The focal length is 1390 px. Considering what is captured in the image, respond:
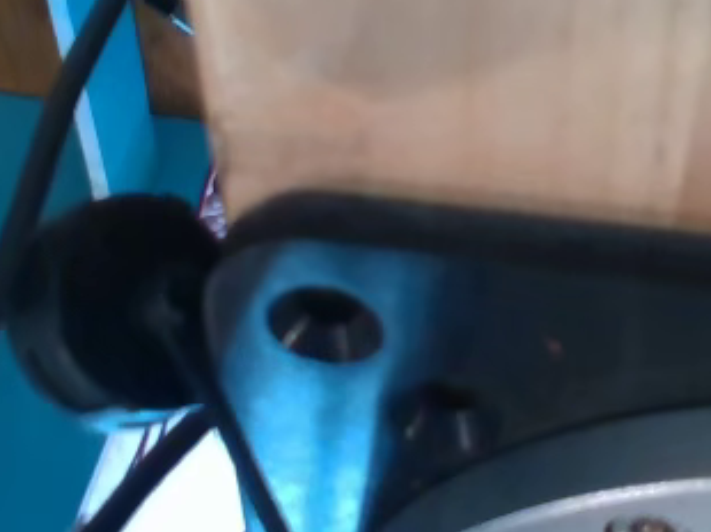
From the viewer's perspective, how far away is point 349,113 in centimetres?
12.3

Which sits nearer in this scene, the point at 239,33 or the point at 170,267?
the point at 239,33

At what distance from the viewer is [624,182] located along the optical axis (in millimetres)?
122

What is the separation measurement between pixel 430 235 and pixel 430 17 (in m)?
0.023

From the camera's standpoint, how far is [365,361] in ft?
0.458

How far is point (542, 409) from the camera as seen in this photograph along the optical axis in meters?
0.138

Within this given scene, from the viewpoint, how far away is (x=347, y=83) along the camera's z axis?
0.120 m

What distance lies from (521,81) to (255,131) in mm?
25

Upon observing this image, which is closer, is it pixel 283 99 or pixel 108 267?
pixel 283 99

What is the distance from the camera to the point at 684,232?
0.411ft

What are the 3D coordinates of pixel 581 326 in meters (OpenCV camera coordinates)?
(0.021, 0.006, 0.129)

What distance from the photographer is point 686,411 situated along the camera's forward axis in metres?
0.129

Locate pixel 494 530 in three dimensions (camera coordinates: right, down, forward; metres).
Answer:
(0.014, 0.027, 0.140)

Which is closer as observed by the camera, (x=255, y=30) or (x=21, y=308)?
(x=255, y=30)

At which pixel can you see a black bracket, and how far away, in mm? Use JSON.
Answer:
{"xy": [682, 340], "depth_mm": 128}

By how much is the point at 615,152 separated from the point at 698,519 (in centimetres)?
3.8

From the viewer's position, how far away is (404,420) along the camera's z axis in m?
0.145
